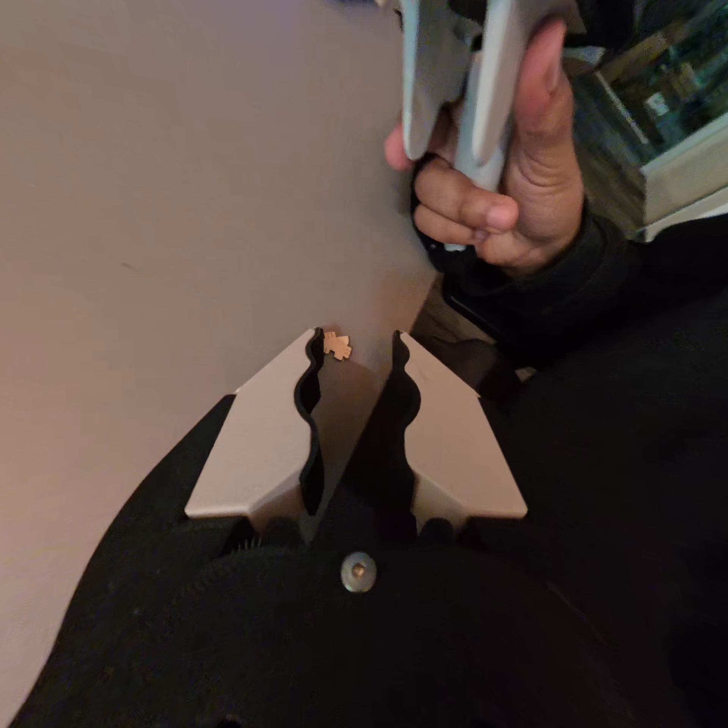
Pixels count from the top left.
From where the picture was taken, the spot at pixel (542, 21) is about 4.0 inches away.
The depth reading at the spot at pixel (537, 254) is 7.7 inches.
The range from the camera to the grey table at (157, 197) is 5.4 inches.
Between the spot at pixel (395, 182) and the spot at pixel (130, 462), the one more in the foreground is the spot at pixel (130, 462).
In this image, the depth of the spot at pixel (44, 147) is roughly 4.7 inches.
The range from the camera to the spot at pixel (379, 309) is 7.0 inches.
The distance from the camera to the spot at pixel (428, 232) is 6.9 inches.
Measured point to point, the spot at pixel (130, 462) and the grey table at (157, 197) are 4.5 inches apart.
